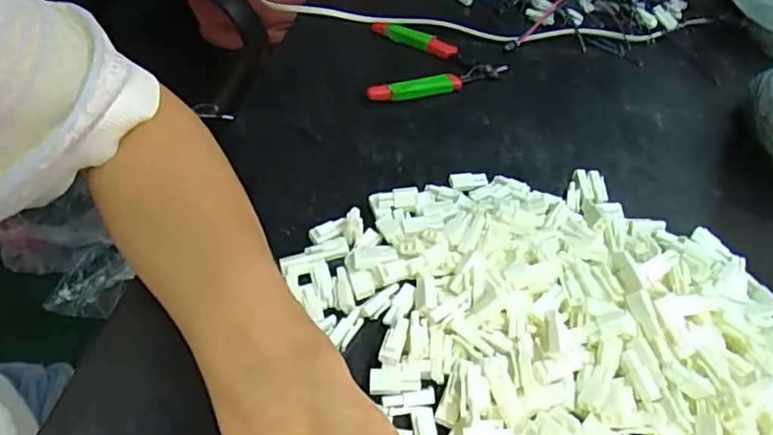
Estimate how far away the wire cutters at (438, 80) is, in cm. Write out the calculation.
Endpoints: (366, 96), (508, 66)
Physical size ≈ 11.8 cm
Size in pixels = √((508 − 366)² + (96 − 66)²) = 145 px
Focal length ≈ 570 px
Distance from the camera = focal length × physical size ÷ size in pixels = 570 × 11.8 ÷ 145 = 46.4 cm
